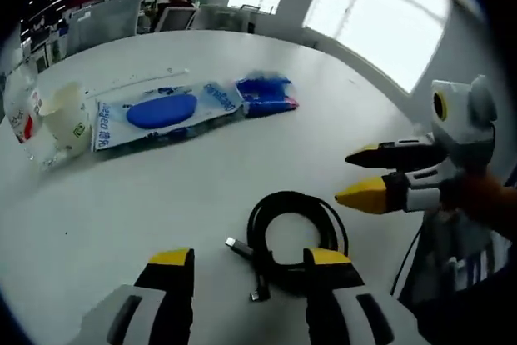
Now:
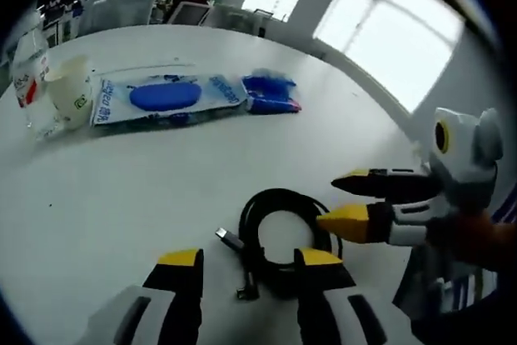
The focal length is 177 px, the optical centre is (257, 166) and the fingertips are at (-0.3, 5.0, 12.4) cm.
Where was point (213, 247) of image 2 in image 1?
[222, 254]
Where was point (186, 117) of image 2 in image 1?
[185, 130]
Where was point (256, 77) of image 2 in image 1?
[249, 79]
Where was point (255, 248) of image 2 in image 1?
[263, 252]
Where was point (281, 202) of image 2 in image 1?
[287, 204]
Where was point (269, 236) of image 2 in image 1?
[276, 239]
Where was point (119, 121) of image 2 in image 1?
[119, 144]
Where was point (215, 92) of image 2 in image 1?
[210, 101]
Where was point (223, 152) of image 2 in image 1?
[225, 161]
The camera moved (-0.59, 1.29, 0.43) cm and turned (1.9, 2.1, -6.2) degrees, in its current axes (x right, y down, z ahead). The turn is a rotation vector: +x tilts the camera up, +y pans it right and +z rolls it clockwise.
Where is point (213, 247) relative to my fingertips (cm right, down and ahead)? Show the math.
Match in image 1: (222, 254)
Lens distortion: too large to triangulate
Estimated depth ≈ 13.5 cm
Right of the camera ≈ -3.7 cm
Down from the camera ≈ 6.8 cm
From the fingertips = (right, down, depth) − fingertips = (-3.7, 6.8, 13.5) − (-0.3, 5.0, 12.4) = (-3.4, 1.8, 1.1) cm
Between the fingers? maybe
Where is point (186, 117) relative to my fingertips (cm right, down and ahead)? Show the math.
Match in image 1: (185, 130)
Lens distortion: too large to triangulate
Estimated depth ≈ 20.4 cm
Right of the camera ≈ -8.9 cm
Down from the camera ≈ -6.2 cm
From the fingertips = (right, down, depth) − fingertips = (-8.9, -6.2, 20.4) − (-0.3, 5.0, 12.4) = (-8.6, -11.2, 8.0) cm
Between the fingers? no
